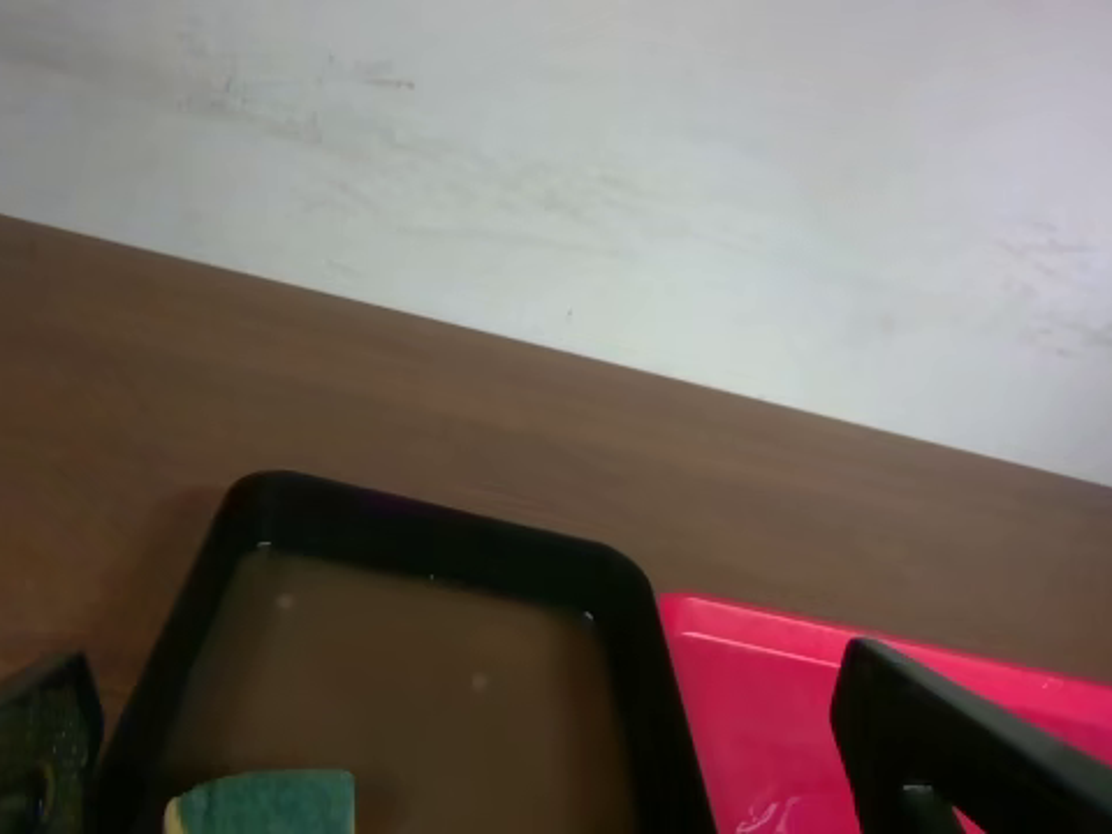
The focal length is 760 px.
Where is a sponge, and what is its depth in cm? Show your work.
Pixel: (272, 800)
Endpoints: (170, 801), (353, 801)
Apparent size = 353 - 170 = 183 px
Real size ≈ 5.1 cm
Distance from the camera = focal length · real size / apparent size = 760 · 5.1 / 183 = 21.2 cm
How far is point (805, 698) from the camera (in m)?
0.353
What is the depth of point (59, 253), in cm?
54.4
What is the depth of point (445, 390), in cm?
52.8
